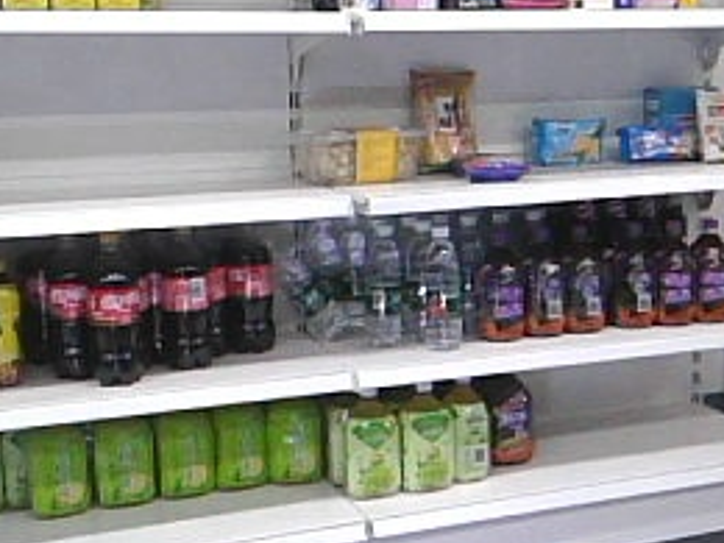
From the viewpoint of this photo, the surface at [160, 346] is 7.6 feet away.
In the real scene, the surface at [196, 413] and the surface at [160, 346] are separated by 0.5 feet, point to point.
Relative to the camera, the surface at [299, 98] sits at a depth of 8.3 feet.
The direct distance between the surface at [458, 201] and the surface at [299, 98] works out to 1.3 feet.
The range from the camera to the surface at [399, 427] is 7.8 feet.
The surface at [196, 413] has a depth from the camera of 7.9 feet.
